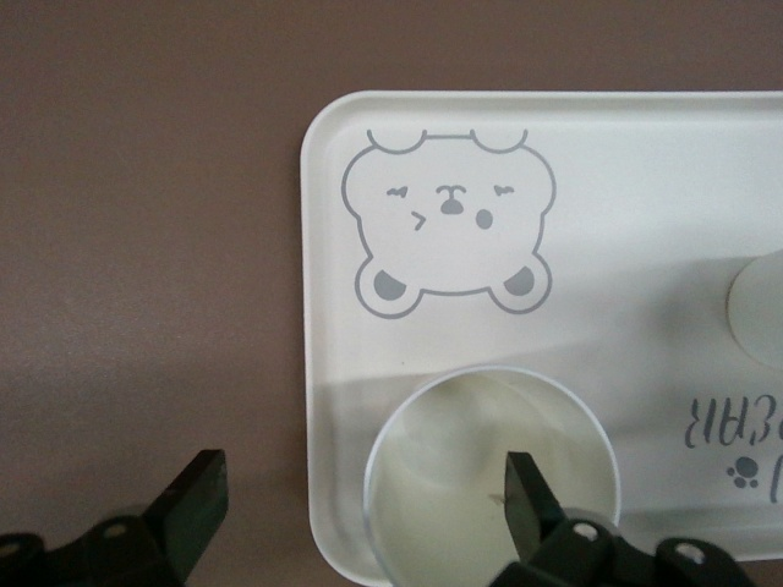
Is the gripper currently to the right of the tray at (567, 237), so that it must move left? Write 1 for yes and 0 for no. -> 0
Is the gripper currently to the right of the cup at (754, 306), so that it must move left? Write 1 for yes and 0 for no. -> 0
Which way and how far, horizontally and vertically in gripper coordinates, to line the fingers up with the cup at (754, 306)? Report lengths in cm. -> Right: 17.5 cm; up: 5.4 cm.
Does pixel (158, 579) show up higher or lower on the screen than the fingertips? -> Lower.
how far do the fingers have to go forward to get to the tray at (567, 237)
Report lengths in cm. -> 7.4 cm.
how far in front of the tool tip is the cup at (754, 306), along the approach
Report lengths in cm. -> 5.7 cm.
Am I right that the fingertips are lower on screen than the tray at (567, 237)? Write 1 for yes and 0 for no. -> 1.
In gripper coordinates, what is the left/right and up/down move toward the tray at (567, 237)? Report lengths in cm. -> Right: 9.4 cm; up: 8.6 cm.
